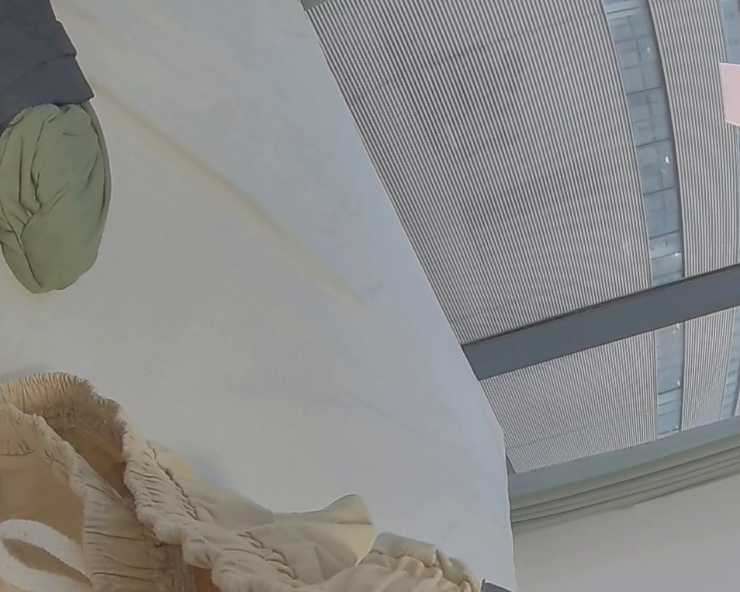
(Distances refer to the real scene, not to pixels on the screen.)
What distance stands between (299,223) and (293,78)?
345 millimetres

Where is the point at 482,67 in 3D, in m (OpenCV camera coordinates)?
(0.284, -0.657, 1.066)

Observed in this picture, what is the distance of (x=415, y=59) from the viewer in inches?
42.72

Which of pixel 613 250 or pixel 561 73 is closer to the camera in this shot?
pixel 561 73

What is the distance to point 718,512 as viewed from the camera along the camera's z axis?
133.9 centimetres

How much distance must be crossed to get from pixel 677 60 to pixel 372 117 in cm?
91.8

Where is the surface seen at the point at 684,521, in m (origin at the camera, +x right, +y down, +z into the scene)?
(1.566, 1.100, 1.410)

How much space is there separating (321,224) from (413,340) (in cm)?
37.1

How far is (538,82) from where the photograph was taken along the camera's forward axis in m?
1.053

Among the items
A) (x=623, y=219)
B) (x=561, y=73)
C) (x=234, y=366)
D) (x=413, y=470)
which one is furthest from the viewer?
(x=623, y=219)

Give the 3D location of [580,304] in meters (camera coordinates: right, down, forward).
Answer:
(0.791, 0.010, 1.402)

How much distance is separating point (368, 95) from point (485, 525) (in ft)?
4.102

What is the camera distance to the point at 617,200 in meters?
1.180

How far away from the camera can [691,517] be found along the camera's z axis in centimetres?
140.2

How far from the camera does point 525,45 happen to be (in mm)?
1006

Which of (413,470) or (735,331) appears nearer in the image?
(413,470)

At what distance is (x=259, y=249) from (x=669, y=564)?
7.216ft

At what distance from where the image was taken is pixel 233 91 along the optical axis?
54.1cm

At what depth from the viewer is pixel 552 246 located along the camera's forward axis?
130.9 cm

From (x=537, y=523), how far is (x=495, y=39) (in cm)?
209.2

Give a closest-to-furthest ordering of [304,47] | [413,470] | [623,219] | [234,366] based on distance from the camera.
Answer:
1. [234,366]
2. [413,470]
3. [304,47]
4. [623,219]

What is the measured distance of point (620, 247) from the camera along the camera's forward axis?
125.8 cm

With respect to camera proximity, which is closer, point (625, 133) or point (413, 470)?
point (413, 470)
